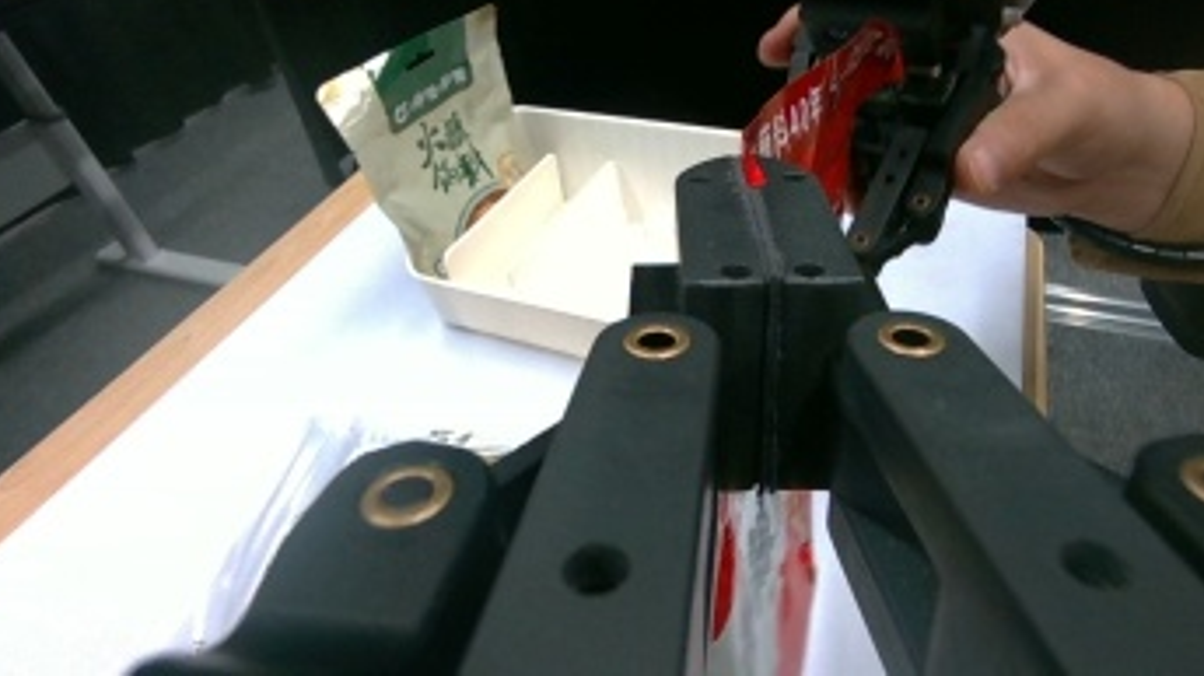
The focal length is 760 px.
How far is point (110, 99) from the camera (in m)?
2.122
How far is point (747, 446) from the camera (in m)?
0.092
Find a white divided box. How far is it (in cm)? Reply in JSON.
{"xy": [561, 250], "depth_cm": 49.4}
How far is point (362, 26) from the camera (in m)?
1.396
